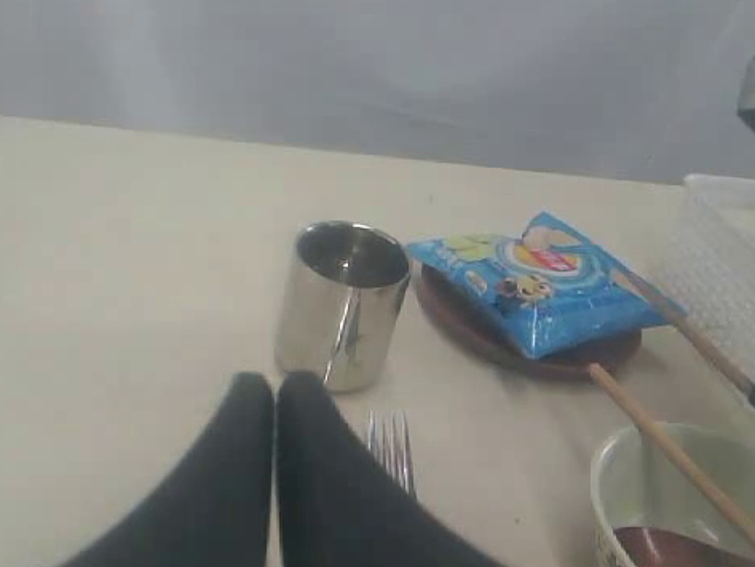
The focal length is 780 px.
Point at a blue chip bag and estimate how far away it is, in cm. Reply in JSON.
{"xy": [548, 286], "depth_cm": 50.1}
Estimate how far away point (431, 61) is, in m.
1.097
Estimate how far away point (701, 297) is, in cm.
56.6
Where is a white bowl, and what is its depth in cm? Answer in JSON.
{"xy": [637, 489], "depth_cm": 40.2}
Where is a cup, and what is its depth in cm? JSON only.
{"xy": [350, 269], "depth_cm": 47.6}
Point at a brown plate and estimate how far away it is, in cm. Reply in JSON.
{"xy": [452, 313], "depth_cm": 52.6}
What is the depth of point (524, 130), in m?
1.171
